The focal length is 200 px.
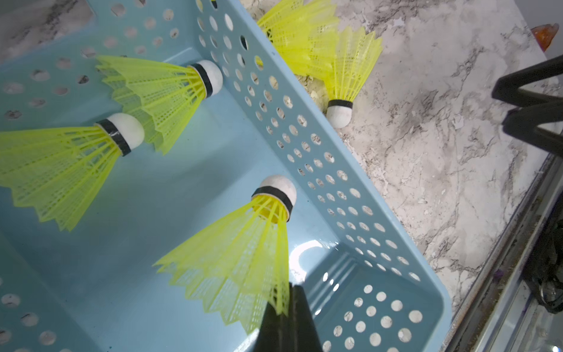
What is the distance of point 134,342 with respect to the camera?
0.481ft

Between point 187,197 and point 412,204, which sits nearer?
point 187,197

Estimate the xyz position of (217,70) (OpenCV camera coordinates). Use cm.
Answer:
(-5.4, -8.4, 17.3)

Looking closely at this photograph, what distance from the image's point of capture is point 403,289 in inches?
6.30

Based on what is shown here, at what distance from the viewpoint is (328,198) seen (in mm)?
174

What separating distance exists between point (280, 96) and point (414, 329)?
7.01 inches

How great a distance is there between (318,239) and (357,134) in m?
0.12

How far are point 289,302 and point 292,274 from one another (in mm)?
115

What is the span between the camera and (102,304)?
5.69 inches

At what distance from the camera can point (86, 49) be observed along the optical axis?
0.12m

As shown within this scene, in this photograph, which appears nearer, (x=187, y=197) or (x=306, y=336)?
(x=306, y=336)

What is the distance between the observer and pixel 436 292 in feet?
0.47

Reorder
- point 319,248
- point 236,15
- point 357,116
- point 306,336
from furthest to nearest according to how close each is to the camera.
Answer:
point 357,116 → point 319,248 → point 236,15 → point 306,336

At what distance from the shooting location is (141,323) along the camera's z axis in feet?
0.49

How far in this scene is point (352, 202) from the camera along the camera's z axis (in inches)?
6.03

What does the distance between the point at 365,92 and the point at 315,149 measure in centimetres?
14.7

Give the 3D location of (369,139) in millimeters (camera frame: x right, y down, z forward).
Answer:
(104, -40, 237)

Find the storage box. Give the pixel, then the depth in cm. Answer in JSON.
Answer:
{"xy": [303, 136], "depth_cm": 14.7}
